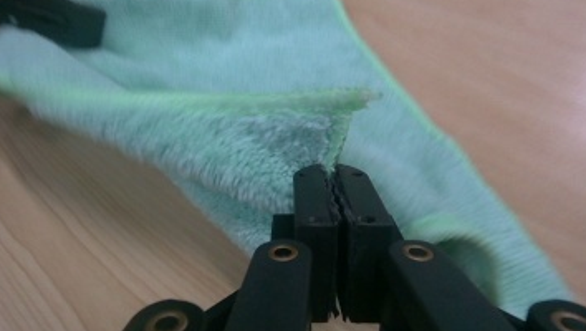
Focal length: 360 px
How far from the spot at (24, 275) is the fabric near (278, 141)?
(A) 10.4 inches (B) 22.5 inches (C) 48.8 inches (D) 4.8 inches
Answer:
(D) 4.8 inches
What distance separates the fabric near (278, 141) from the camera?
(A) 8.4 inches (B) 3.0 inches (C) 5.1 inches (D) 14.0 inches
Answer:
(C) 5.1 inches
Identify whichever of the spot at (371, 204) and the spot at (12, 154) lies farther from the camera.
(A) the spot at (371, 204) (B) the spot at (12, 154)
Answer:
(B) the spot at (12, 154)
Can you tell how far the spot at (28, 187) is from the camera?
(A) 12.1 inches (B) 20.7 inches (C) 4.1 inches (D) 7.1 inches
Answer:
(D) 7.1 inches
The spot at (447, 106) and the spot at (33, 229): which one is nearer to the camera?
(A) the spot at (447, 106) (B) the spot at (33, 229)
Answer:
(B) the spot at (33, 229)
